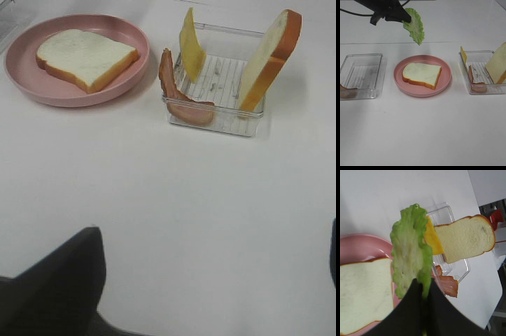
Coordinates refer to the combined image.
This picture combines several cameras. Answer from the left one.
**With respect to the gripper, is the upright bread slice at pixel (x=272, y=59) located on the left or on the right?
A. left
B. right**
B. right

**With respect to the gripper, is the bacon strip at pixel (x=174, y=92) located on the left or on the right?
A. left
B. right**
A. left

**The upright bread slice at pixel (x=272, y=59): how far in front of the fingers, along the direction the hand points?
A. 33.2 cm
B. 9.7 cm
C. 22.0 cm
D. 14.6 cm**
A. 33.2 cm

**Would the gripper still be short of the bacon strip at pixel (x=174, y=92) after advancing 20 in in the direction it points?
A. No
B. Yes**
A. No

